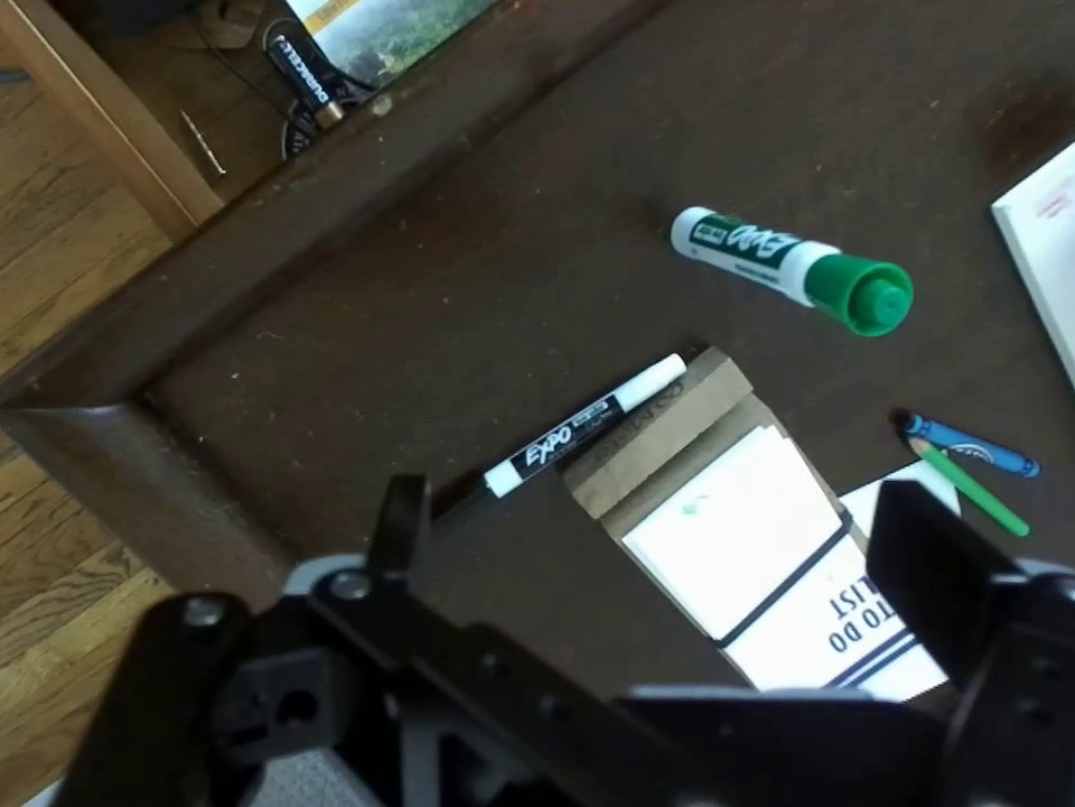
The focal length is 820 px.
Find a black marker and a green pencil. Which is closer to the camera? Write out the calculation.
Black marker: pixel (586, 426), depth ≈ 32.2 cm
Green pencil: pixel (973, 488), depth ≈ 36.7 cm
Comparison: 32.2 < 36.7
Closer: black marker
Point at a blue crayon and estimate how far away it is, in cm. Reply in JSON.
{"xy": [973, 444], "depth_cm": 35.8}
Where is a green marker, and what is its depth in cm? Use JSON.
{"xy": [755, 257], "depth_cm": 24.7}
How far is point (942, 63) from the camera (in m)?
0.304
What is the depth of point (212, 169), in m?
0.372
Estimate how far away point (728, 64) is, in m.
0.291
